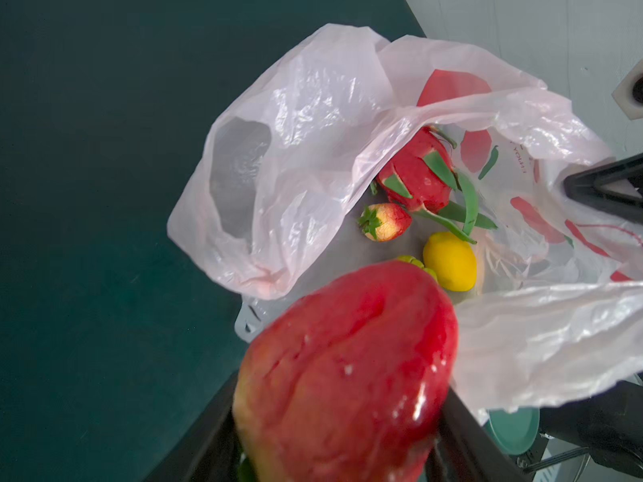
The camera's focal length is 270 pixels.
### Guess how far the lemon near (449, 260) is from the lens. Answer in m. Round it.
0.35 metres from the camera.

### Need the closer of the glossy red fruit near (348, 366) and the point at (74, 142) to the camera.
Pretty sure it's the glossy red fruit near (348, 366).

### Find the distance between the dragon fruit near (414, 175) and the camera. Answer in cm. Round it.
I'd say 32 centimetres.

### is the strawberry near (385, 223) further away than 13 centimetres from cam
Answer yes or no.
Yes.

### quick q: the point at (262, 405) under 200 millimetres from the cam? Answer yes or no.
Yes.

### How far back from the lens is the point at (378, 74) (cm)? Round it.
Somewhere near 19 centimetres.

